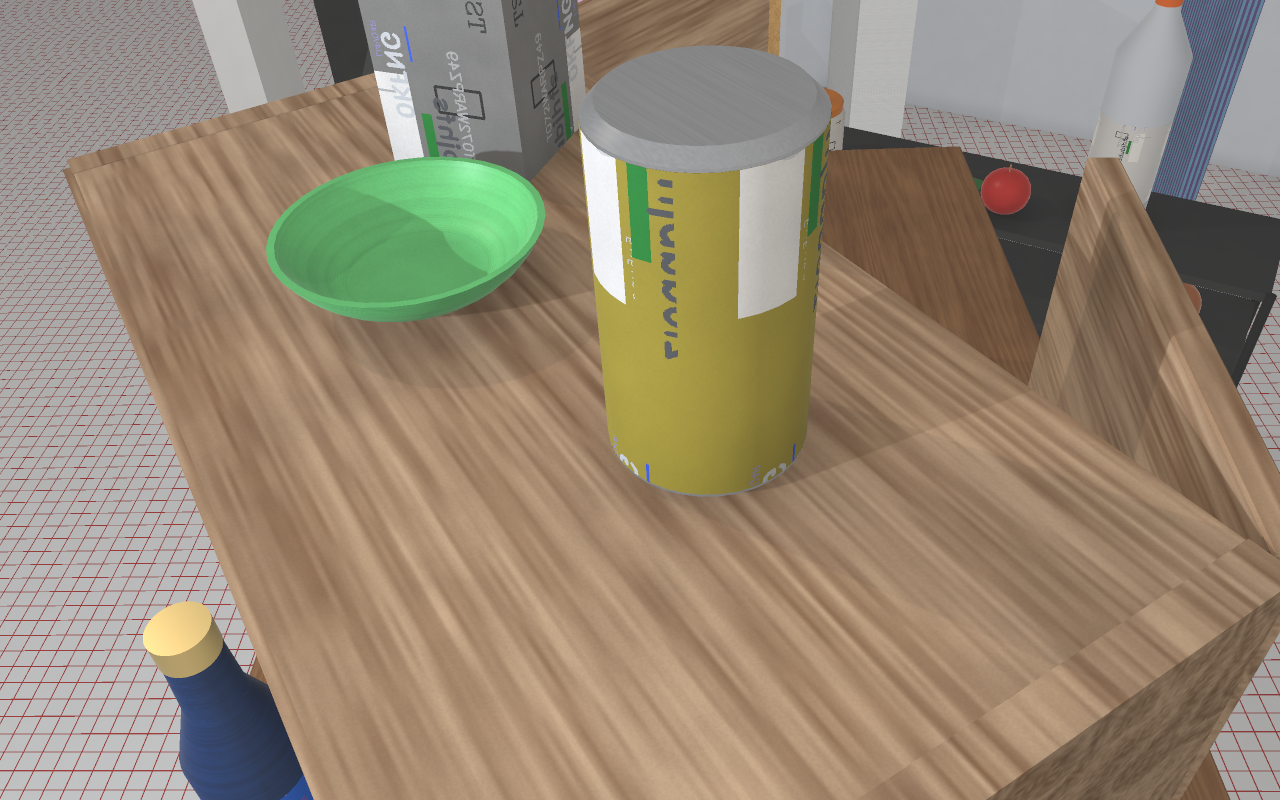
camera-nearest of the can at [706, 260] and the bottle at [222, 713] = can
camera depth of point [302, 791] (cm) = 55
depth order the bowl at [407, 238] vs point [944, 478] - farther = bowl at [407, 238]
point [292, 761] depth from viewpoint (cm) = 53
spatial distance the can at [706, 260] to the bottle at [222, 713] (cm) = 36
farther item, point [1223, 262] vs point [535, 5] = point [1223, 262]
